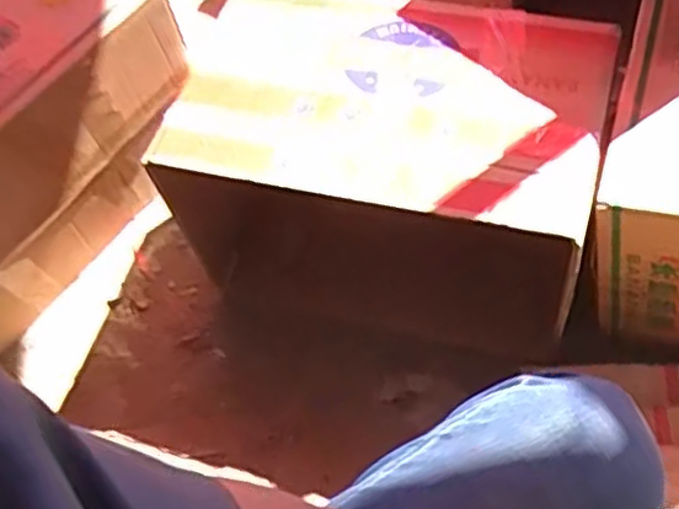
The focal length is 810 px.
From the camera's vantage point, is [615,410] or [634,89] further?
[634,89]

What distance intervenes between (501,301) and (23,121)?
1.759 feet

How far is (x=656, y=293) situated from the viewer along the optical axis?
787 millimetres

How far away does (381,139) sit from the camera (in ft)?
2.53

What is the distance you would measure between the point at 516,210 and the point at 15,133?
20.34 inches

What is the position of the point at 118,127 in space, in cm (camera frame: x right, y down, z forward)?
(-24.5, -14.2, 93.1)

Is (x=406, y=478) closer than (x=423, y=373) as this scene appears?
Yes

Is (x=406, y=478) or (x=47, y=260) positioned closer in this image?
(x=406, y=478)

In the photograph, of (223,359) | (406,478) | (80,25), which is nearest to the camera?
(406,478)

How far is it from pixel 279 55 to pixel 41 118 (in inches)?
9.94

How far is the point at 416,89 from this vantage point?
0.79 m

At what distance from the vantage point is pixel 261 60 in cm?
86.5

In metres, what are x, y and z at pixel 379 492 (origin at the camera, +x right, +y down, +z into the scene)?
(0.023, 0.138, 0.474)

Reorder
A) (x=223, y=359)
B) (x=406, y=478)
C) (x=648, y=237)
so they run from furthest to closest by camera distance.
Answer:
1. (x=223, y=359)
2. (x=648, y=237)
3. (x=406, y=478)

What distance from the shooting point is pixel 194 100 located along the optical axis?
0.81 metres

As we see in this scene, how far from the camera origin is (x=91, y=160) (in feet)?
3.06

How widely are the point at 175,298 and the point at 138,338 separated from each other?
0.06 metres

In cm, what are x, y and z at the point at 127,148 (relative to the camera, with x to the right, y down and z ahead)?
(-24.2, -12.2, 95.4)

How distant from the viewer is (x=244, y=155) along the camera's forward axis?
2.555ft

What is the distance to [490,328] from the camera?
35.65 inches

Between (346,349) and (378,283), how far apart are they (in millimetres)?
86

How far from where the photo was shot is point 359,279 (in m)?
0.93

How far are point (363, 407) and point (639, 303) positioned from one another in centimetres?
33.0
